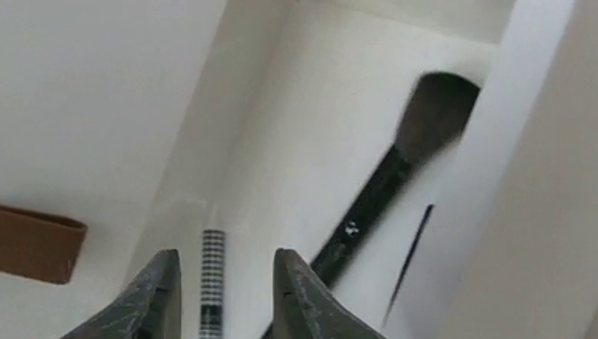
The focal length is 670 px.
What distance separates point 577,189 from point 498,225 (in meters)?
0.030

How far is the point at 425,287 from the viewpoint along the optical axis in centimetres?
15.5

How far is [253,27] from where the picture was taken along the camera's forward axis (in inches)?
11.76

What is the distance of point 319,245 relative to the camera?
0.271 meters

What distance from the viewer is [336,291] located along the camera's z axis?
26.0 centimetres

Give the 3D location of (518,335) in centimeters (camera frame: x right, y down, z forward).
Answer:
(5.6, 4.3, 17.6)

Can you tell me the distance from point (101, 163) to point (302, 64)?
11.1 cm

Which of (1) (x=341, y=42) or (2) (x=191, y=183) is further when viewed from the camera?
(2) (x=191, y=183)

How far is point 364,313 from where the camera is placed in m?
0.249

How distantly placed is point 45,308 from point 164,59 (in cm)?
9.7

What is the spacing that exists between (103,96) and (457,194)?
12.1 cm

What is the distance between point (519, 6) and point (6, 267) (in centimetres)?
16.5

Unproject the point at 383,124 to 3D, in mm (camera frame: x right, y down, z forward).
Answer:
(32, -17, 259)

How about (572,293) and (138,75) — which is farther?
(138,75)

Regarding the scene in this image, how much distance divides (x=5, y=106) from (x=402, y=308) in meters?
0.130

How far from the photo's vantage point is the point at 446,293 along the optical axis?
0.497 ft

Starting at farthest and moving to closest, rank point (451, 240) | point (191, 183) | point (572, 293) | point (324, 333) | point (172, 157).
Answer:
point (191, 183)
point (172, 157)
point (572, 293)
point (451, 240)
point (324, 333)

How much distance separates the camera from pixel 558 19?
0.145 metres

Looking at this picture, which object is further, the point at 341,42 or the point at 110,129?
the point at 341,42

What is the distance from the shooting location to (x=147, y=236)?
0.260 meters

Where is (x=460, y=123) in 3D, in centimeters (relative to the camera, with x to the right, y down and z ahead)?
(5.4, -1.6, 23.0)

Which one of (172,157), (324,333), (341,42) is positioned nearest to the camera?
(324,333)

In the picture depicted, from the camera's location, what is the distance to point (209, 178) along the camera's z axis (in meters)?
0.315
